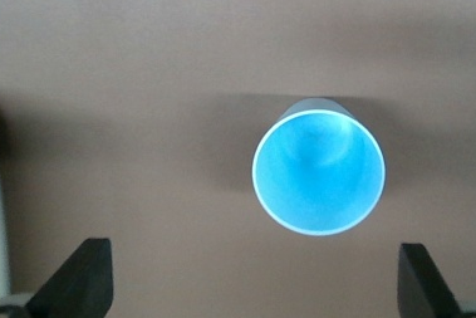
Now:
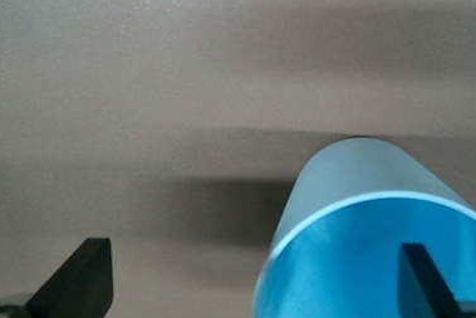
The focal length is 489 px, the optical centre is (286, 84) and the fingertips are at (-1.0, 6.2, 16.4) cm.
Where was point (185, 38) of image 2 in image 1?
[214, 42]
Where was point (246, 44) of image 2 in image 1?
[249, 45]
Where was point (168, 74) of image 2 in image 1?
[204, 63]
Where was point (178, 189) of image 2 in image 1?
[210, 132]
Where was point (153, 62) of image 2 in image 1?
[195, 55]
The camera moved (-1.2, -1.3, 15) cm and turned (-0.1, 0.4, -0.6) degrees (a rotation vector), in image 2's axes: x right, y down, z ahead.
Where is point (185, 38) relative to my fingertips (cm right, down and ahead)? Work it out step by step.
In image 1: (214, 42)
Lens distortion: small, but there's too little parallax to triangulate reliably
Estimated depth ≈ 20.3 cm
Right of the camera = (x - centre x) × depth / focal length = (185 - 286) × 20.3 / 489 = -4.2 cm
Down from the camera = (y - centre y) × depth / focal length = (38 - 84) × 20.3 / 489 = -1.9 cm
From the fingertips = (right, down, depth) - fingertips = (-4.2, -1.9, 20.3) - (-1.0, 6.2, 16.4) = (-3.2, -8.1, 3.9) cm
Between the fingers? no
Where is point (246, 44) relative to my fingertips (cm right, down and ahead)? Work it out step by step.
In image 1: (249, 45)
Lens distortion: small
Corrected for the turn = (249, 45) rotated by (0.1, -0.4, 0.6) degrees = (246, 44)
Disparity in x = 246 - 246 = 0 px, too small to triangulate
Estimated depth ≈ 20.3 cm
Right of the camera = (x - centre x) × depth / focal length = (246 - 286) × 20.3 / 489 = -1.7 cm
Down from the camera = (y - centre y) × depth / focal length = (44 - 84) × 20.3 / 489 = -1.7 cm
From the fingertips = (right, down, depth) - fingertips = (-1.7, -1.7, 20.3) - (-1.0, 6.2, 16.4) = (-0.7, -7.9, 3.9) cm
Between the fingers? no
